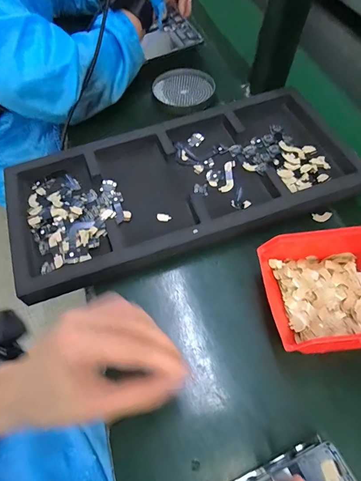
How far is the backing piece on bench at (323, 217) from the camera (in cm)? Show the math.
Edge pixels: (311, 217), (332, 215)
True size: about 2.9 cm
Size in pixels = sqrt((332 - 311)^2 + (217 - 215)^2) = 21 px
Focal length: about 320 px
Distance = focal length * true size / size in pixels = 320 * 2.9 / 21 = 44.2 cm
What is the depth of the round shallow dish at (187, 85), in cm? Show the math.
Edge pixels: (151, 88), (215, 88)
True size: about 12.0 cm
Size in pixels = 215 - 151 = 64 px
Distance = focal length * true size / size in pixels = 320 * 12.0 / 64 = 60.0 cm
